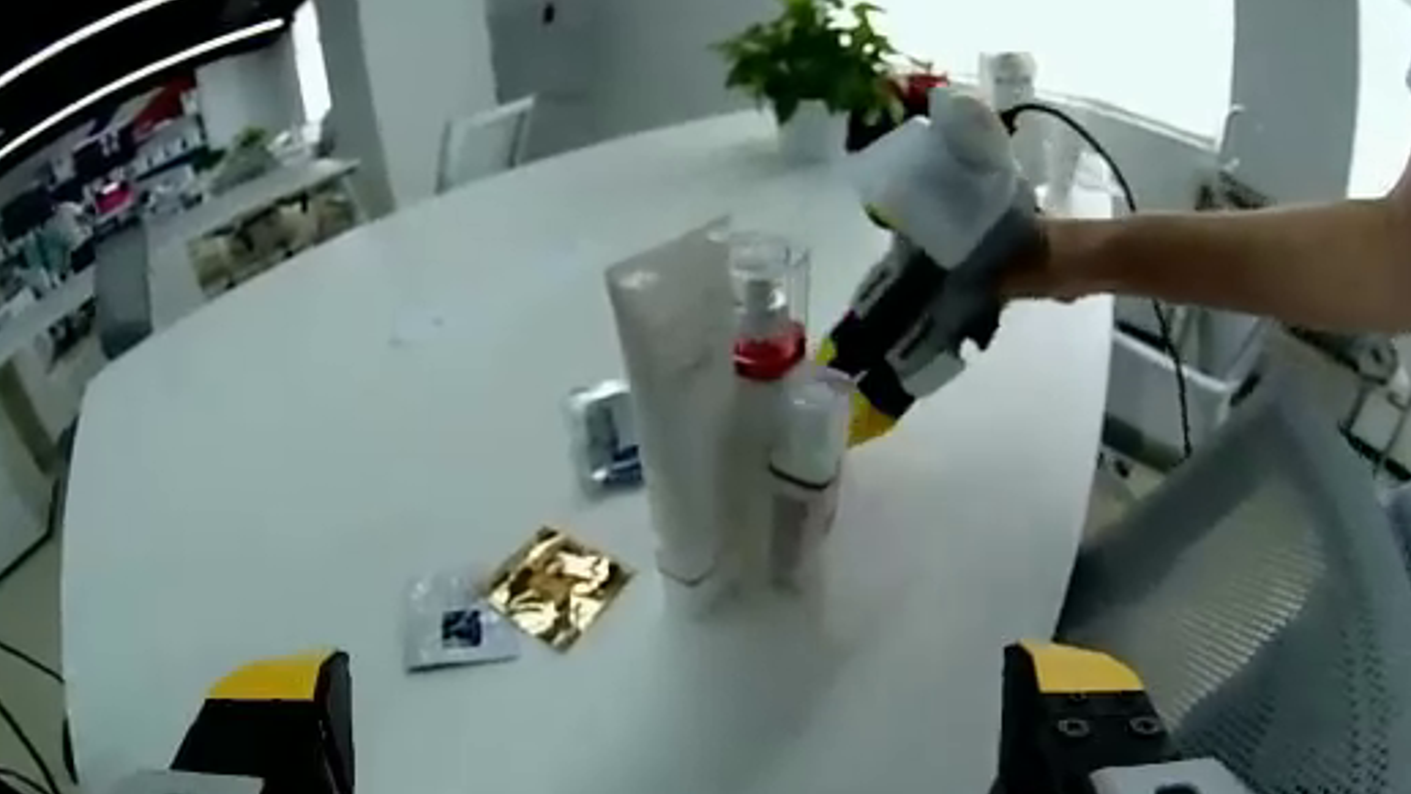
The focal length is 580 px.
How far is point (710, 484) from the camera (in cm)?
22.8
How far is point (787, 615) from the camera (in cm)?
27.2
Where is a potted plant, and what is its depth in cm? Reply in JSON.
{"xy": [811, 64], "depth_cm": 88.8}
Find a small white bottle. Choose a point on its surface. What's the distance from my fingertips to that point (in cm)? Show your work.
Where the fingertips would meet: pixel (642, 631), depth ≈ 12.4 cm
Small white bottle: pixel (806, 454), depth ≈ 22.6 cm
Ahead = object depth - fingertip depth = 22.6 - 12.4 = 10.2 cm
Right of the fingertips ≈ 6.4 cm
Down from the fingertips ≈ -3.2 cm
Total distance = sqrt(ahead^2 + right^2 + down^2) = sqrt(10.2^2 + 6.4^2 + (-3.2)^2) = 12.5 cm
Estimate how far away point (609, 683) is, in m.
0.250
